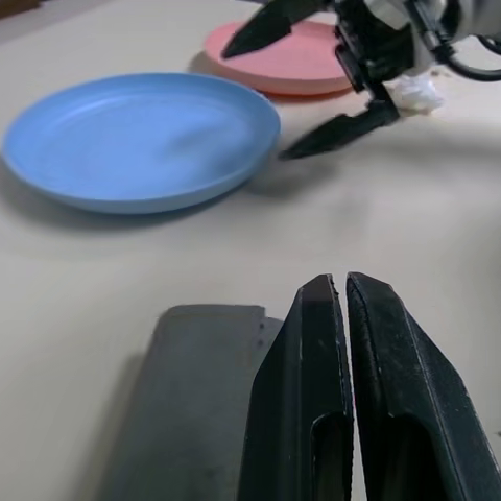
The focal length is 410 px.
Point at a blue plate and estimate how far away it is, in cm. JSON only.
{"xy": [145, 143], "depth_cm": 32.6}
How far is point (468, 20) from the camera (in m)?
0.28
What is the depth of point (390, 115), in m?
0.29
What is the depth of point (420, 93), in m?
0.39
